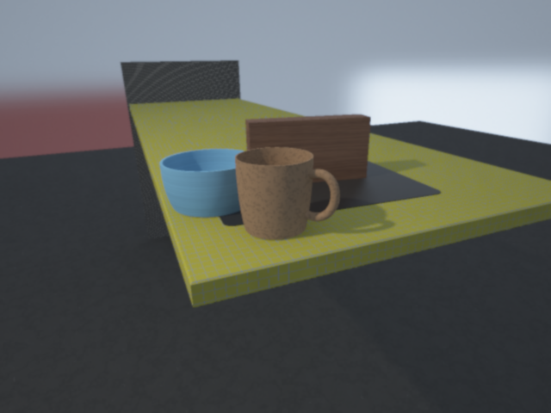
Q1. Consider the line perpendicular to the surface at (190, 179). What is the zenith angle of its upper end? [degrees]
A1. about 89 deg

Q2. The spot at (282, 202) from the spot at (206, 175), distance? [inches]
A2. about 4.4 inches

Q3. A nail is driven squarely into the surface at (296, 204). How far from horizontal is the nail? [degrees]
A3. about 5 deg

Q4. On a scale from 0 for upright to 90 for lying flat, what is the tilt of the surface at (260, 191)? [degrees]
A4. about 3 deg

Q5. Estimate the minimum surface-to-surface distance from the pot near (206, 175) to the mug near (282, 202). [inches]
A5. about 0.7 inches

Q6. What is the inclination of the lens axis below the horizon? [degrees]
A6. about 22 deg

